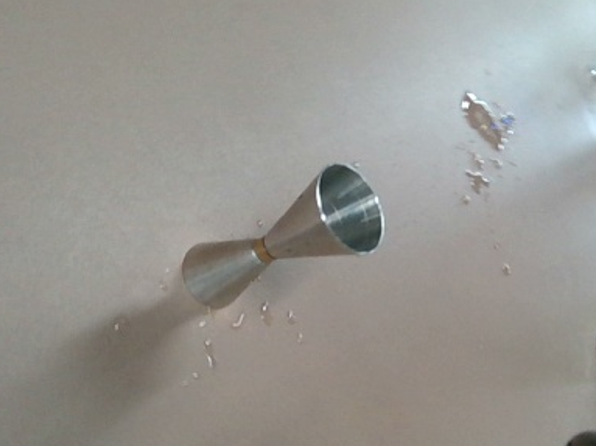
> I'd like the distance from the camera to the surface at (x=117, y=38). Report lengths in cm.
39.3 centimeters or so.
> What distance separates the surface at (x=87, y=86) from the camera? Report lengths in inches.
Close to 14.4 inches.
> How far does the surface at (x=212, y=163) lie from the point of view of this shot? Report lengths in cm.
41.0 centimeters from the camera.
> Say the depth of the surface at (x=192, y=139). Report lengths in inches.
It's 16.0 inches away.
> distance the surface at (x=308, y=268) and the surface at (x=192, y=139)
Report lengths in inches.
Estimated: 4.7 inches.
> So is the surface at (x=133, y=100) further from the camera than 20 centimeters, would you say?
yes
